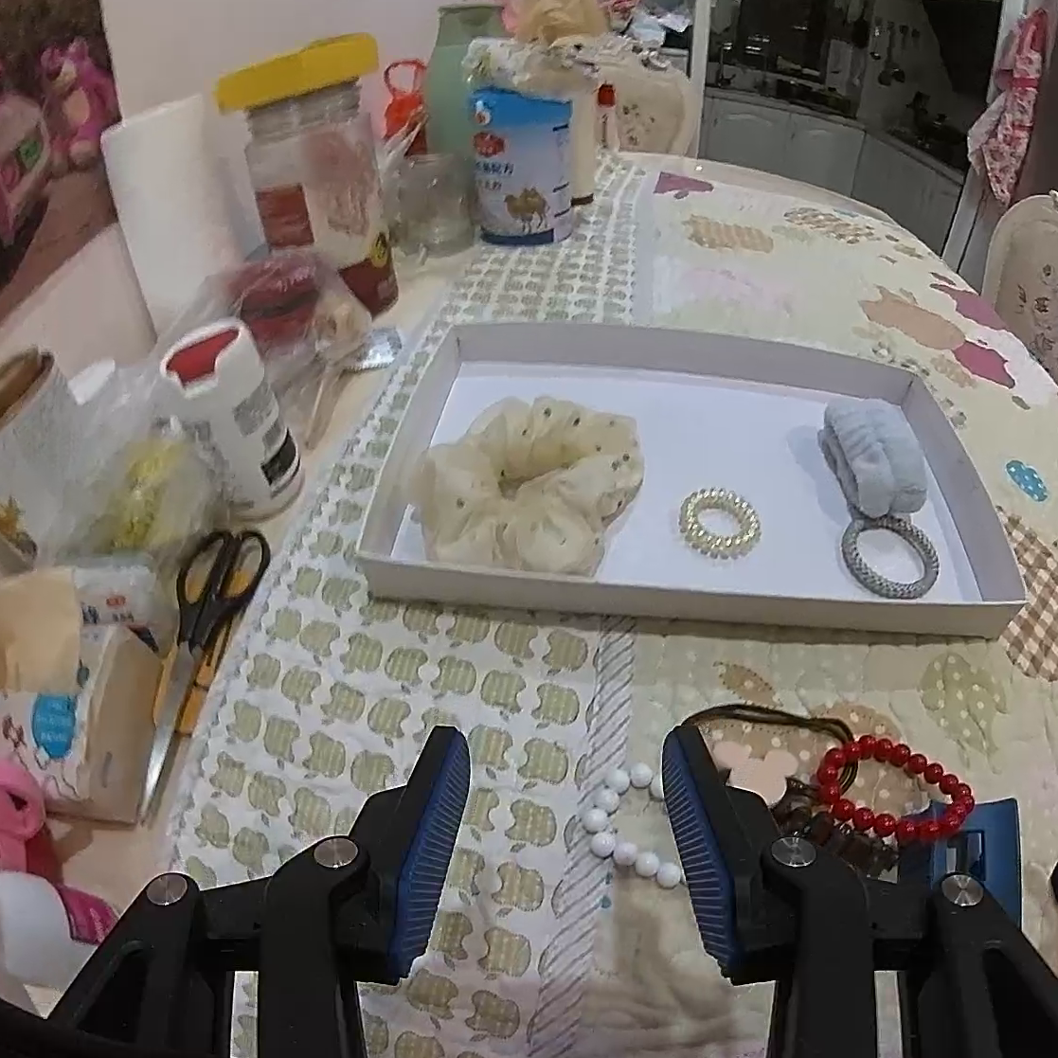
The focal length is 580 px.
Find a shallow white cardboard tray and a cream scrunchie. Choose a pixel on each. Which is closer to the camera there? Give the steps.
Shallow white cardboard tray: pixel (727, 411), depth: about 35.3 cm
Cream scrunchie: pixel (528, 493), depth: about 26.8 cm
Comparison: 26.8 < 35.3
Closer to the camera: cream scrunchie
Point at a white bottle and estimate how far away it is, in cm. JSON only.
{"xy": [217, 390], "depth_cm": 23.6}
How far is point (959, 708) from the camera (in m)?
0.237
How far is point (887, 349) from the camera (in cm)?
42.2
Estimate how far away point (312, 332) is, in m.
0.343
